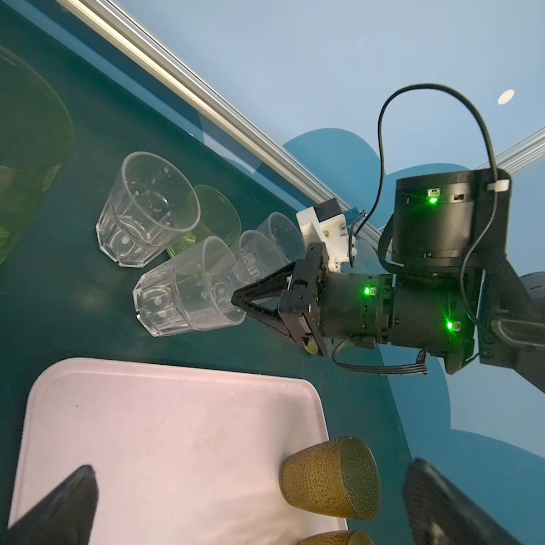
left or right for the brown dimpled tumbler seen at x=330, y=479 right
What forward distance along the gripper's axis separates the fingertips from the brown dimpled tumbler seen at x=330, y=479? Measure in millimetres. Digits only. 137
